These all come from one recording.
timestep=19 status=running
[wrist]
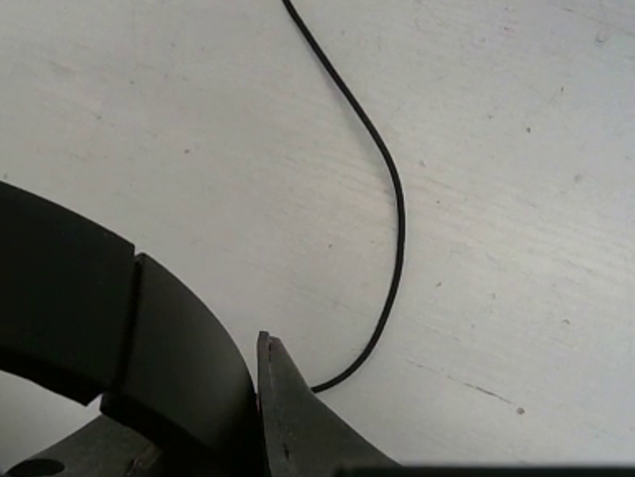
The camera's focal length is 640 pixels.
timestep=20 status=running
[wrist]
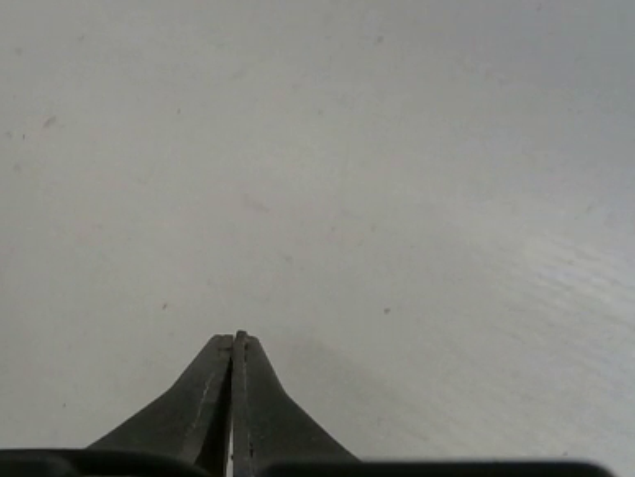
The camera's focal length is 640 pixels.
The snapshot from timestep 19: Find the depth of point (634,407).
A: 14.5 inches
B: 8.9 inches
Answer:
B: 8.9 inches
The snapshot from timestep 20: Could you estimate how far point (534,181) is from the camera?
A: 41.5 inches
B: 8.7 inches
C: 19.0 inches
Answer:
B: 8.7 inches
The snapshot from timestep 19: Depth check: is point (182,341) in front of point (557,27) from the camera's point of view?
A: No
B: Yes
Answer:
B: Yes
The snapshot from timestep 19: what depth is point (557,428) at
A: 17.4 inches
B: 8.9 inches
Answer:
B: 8.9 inches
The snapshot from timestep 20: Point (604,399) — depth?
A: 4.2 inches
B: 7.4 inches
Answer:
B: 7.4 inches
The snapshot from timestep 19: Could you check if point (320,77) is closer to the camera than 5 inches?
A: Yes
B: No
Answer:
B: No
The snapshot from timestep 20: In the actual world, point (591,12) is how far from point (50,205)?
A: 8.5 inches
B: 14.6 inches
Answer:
A: 8.5 inches
